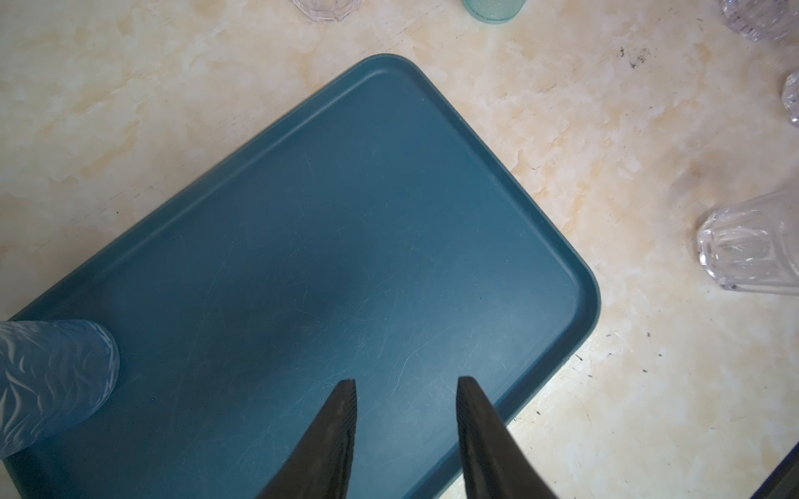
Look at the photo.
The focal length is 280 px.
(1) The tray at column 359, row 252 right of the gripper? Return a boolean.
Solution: False
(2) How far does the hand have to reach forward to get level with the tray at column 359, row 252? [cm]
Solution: 13 cm
